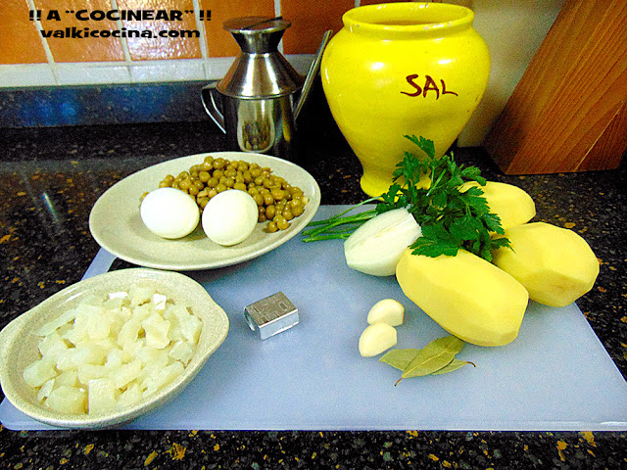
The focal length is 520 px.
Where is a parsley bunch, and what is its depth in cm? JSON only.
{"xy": [430, 208], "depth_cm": 42.9}
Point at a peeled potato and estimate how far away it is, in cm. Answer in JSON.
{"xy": [464, 296], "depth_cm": 35.6}
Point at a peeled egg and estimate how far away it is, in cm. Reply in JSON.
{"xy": [169, 212], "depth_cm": 44.6}
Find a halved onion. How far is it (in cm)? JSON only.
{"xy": [381, 242], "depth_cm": 42.3}
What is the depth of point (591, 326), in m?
0.40
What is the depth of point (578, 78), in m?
0.52
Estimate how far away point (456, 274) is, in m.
0.37
